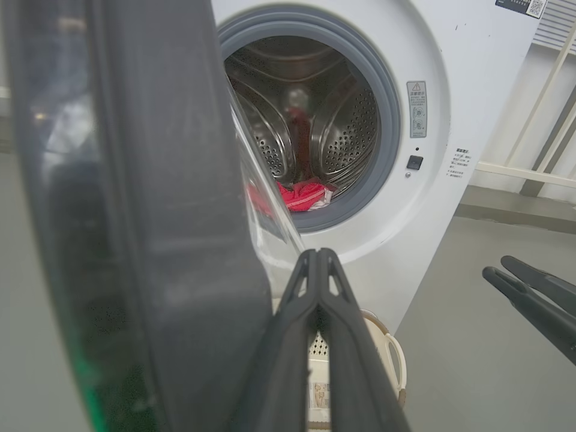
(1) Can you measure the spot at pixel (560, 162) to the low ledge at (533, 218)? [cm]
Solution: 31.7
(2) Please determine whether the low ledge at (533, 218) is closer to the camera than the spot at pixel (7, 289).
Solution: no
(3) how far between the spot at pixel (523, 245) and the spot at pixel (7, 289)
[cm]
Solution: 172.0
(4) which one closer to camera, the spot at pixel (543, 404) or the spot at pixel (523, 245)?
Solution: spot at pixel (543, 404)
